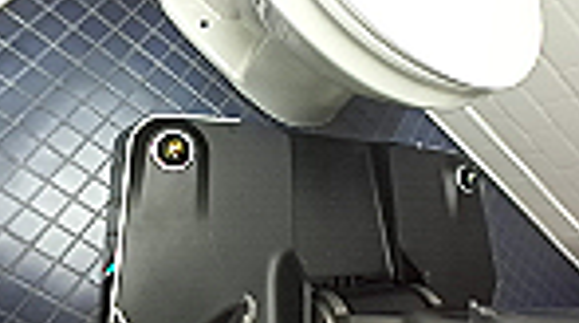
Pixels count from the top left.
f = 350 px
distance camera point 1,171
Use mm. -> 636
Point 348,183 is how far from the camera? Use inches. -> 24.5
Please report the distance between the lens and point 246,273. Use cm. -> 46.7
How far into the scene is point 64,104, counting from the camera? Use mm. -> 698
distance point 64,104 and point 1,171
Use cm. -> 16.3
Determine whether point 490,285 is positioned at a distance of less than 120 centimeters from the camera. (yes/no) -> yes
